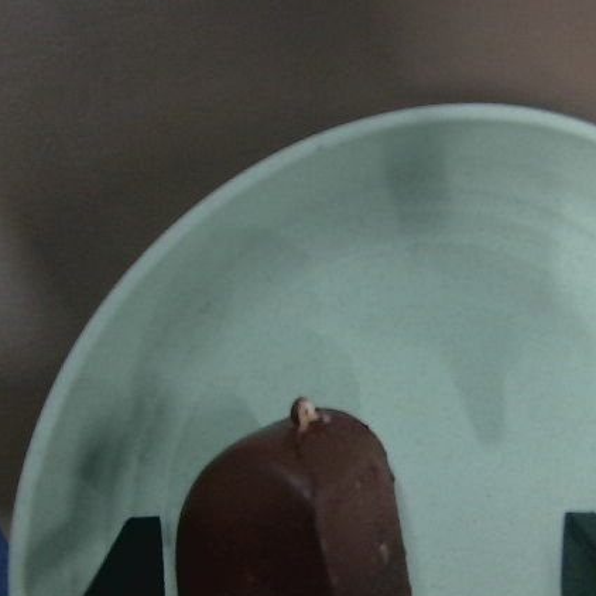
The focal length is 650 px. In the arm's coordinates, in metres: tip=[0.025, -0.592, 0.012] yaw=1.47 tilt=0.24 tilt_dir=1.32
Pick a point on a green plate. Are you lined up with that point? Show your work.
Green plate: pixel (493, 280)
Where the gripper would land: (358, 530)
Offset right in the picture ~ 0.039 m
Offset up in the picture ~ 0.060 m
Picture right, in the arm's axes = (cos(yaw), sin(yaw)) = (cos(1.47), sin(1.47)) = (0.101, 0.995)
Picture up, in the arm's axes = (-sin(yaw), cos(yaw)) = (-0.995, 0.101)
Move = offset right * picture right + offset up * picture up = 0.039 * (0.101, 0.995) + 0.060 * (-0.995, 0.101) = (-0.056, 0.045) m
New position = tip + move = (0.025, -0.592) + (-0.056, 0.045) = (-0.031, -0.547) m
Distance to move = sqrt((-0.056)**2 + 0.045**2) = 0.072 m
Lined up (within 0.02 m)? 0.072 >= 0.02, so no
